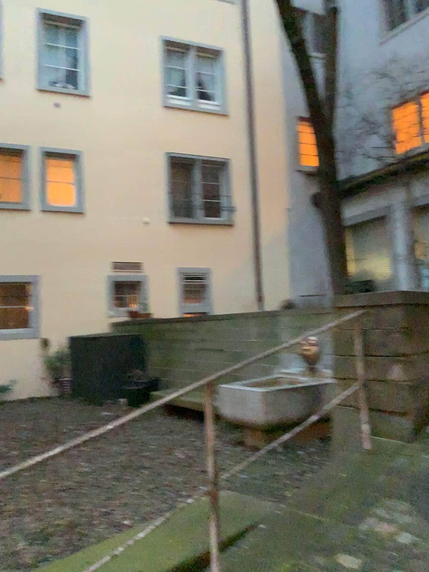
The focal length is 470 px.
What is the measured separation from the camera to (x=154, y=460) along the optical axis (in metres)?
4.53

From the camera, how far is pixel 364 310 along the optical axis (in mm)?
3035

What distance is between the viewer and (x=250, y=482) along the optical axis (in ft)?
11.5

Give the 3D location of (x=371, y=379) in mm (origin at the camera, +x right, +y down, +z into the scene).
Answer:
(987, 627, 2973)

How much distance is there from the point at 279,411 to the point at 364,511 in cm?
245

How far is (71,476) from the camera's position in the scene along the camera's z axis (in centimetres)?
423

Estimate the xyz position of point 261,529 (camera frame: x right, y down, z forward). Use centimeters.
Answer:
(22, 115, 219)

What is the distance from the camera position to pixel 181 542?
2.35m

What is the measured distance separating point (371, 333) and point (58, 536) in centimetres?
245

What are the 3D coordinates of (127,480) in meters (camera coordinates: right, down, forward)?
(-0.73, 1.71, 4.04)

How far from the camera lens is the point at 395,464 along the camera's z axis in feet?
8.18

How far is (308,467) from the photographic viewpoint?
12.6 feet

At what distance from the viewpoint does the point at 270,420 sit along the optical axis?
4.57m

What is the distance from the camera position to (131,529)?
2.69 meters
